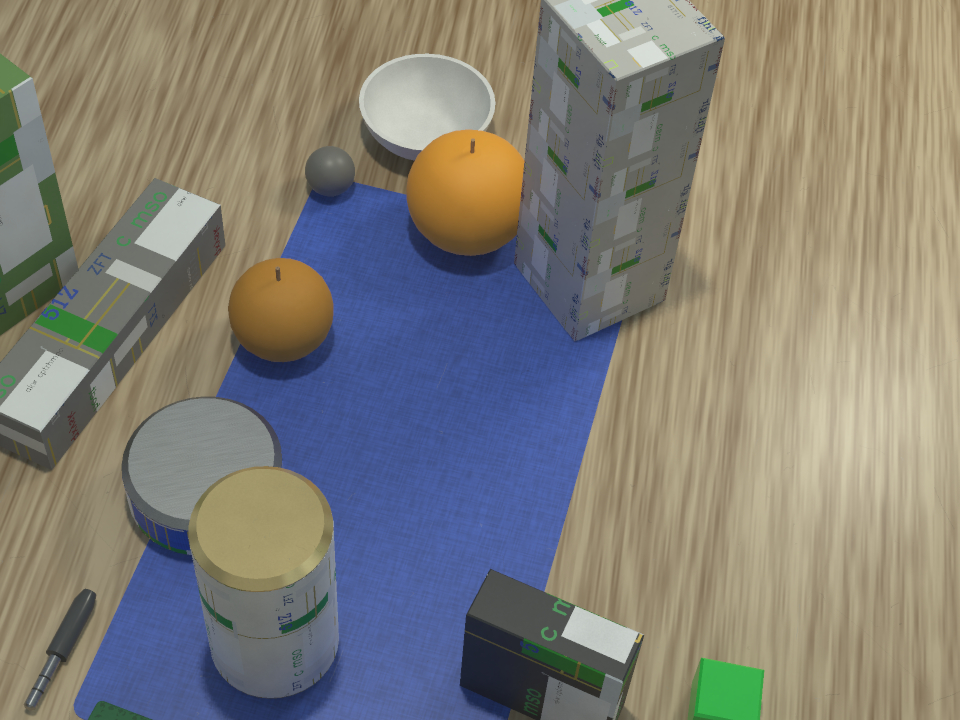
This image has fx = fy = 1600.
Estimate depth: the surface at (622,273). I need it in cm. No need to be exact. Just the number. Answer: 92
Would you say the ball at (330,171) is behind the can at (190,461), depth-wise, from the camera's view? Answer: Yep
how much farther is the surface at (872,443) compared to the surface at (307,524)
I need it in cm. No need to be exact. Just the number. Answer: 19
Find the depth of the surface at (38,273). I need it in cm. No need to be exact. Just the number. Answer: 93
For my depth test, please say which of the surface at (959,247) and the surface at (30,360) is the farther object. Answer: surface at (959,247)
Please compute the straight-line distance between the ball at (330,171) and the box at (104,320). I need it in cm. No need to be exact. Just the number. Answer: 18
how about the surface at (107,264), is it farther than 60 centimeters from the camera Answer: Yep
What's the range from the camera to the box at (104,320)? I need it in cm. No need to be exact. Just the number. Answer: 90
